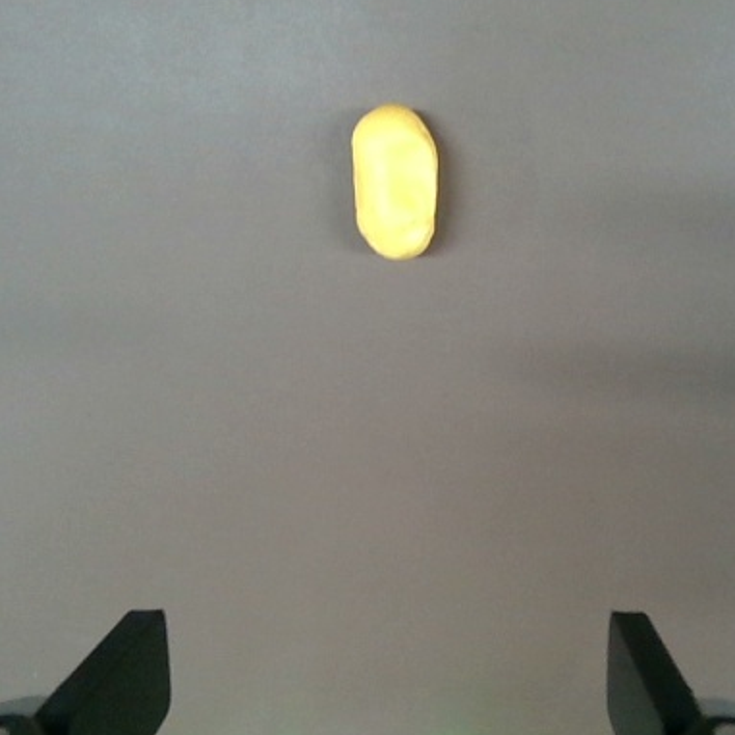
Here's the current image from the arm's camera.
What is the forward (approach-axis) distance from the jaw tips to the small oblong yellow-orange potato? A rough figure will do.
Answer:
approximately 0.30m
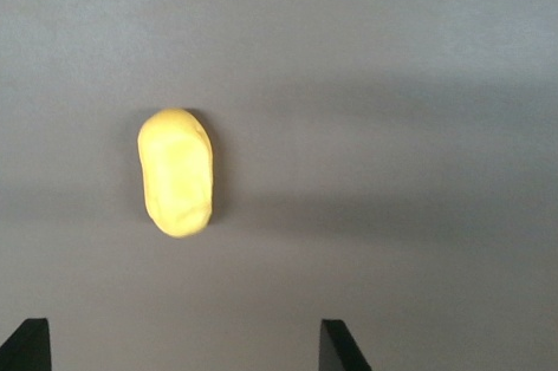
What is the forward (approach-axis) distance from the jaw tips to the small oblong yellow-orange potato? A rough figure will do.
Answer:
approximately 0.15m
